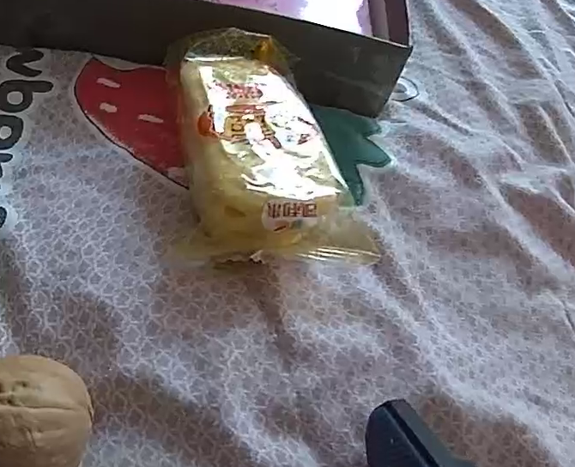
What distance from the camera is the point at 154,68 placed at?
200mm

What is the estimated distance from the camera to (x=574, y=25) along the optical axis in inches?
13.05

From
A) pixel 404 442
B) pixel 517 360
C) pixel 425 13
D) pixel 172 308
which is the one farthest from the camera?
pixel 425 13

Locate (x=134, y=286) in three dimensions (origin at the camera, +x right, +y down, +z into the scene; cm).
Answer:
(-4.0, 1.4, 13.5)

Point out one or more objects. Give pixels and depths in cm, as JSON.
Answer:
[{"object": "yellow biscuit pack", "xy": [257, 161], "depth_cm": 14.3}, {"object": "walnut", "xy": [16, 432], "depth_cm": 8.7}, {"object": "shallow dark box", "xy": [72, 15], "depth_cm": 18.5}, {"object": "bed sheet", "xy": [458, 256], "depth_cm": 17.8}]

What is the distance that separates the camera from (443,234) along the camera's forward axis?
18.1 centimetres

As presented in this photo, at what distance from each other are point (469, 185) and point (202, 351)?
0.127m

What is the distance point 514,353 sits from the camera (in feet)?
0.523

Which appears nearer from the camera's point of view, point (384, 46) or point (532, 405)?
point (532, 405)

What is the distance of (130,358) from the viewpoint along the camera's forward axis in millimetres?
122

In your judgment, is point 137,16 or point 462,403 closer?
point 462,403

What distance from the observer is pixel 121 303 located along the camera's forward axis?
13.1cm

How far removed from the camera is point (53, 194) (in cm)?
15.1

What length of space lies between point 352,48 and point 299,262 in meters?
0.091

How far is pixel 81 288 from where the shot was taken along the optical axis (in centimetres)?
13.1

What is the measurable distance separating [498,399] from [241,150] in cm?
10.4

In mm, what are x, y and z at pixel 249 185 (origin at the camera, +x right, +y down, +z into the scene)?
(-10, -12, 136)

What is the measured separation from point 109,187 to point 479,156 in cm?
14.9
